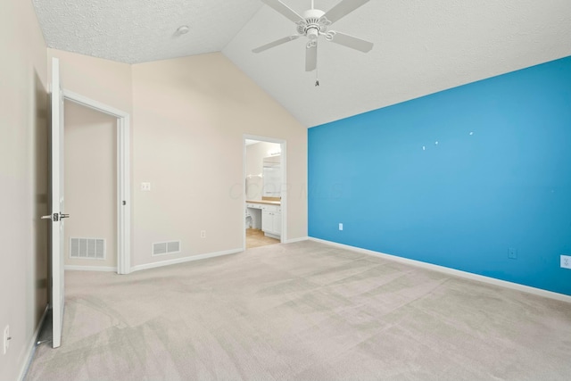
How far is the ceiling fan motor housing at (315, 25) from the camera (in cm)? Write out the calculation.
Edges: (296, 24), (330, 24)
Actual size ≈ 25.8 cm
Size in the image = 330 - 296 = 34 px
Focal length ≈ 250 px
Distance from the camera = focal length × actual size / size in the image = 250 × 25.8 / 34 = 189.7 cm
